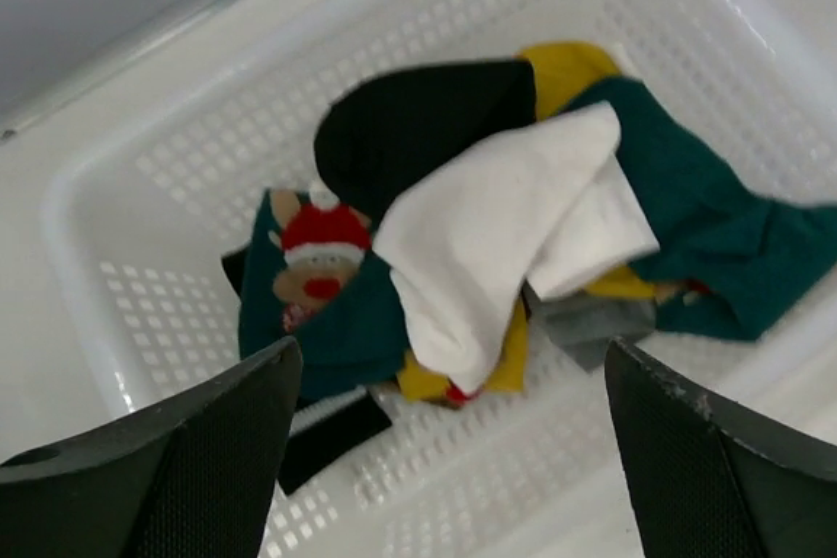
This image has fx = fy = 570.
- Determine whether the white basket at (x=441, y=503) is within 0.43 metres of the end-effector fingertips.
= yep
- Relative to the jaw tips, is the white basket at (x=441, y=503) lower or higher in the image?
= lower
